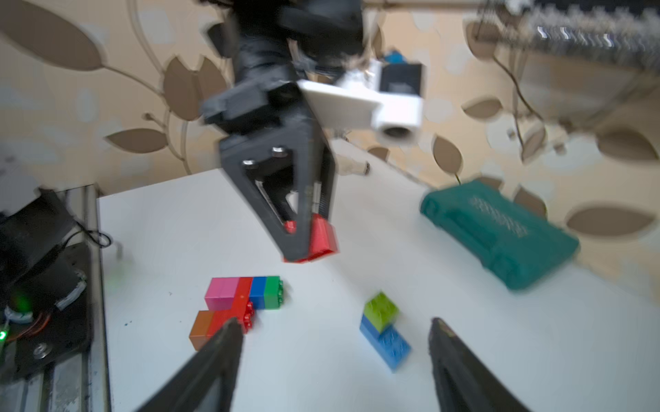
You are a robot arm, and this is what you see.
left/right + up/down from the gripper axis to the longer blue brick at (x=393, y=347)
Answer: You'd move 7.4 cm to the right and 19.5 cm down.
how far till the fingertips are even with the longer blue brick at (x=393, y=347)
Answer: Around 12.2 cm forward.
